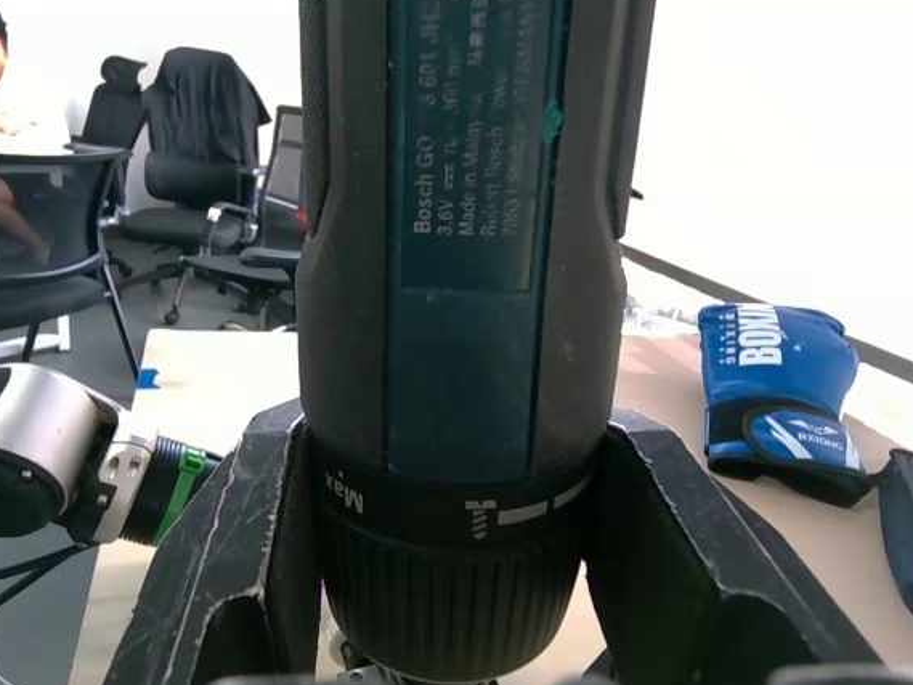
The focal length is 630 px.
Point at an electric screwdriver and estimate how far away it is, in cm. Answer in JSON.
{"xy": [474, 90], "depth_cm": 5.8}
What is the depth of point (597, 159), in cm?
6.1
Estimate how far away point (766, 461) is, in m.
0.559
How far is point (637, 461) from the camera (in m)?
0.070
